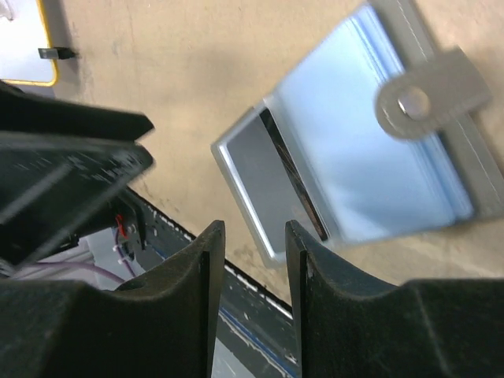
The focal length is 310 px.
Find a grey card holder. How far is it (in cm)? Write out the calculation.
Pixel: (365, 149)
Edges: (331, 33), (377, 239)
Apparent size = sqrt((377 - 331)**2 + (239 - 33)**2) = 211 px
Actual size ~ 9.8 cm
Distance = focal length * actual size / apparent size = 310 * 9.8 / 211 = 14.4 cm
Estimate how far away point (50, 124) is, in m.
0.194
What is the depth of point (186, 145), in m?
0.285
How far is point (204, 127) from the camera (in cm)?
25.4
